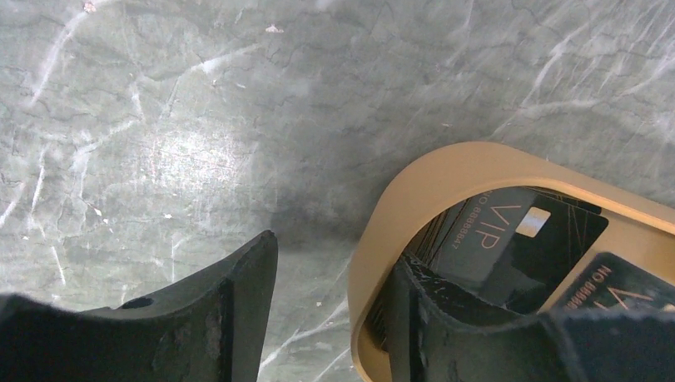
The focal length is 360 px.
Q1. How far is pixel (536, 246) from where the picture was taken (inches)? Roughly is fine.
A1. About 5 inches

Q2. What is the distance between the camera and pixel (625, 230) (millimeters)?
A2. About 153 millimeters

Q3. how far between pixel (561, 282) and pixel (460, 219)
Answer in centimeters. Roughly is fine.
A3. About 5 centimeters

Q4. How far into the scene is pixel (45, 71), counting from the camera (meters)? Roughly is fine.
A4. About 0.12 meters

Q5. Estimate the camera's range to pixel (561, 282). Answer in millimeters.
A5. About 130 millimeters

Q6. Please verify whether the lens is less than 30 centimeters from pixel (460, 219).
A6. Yes

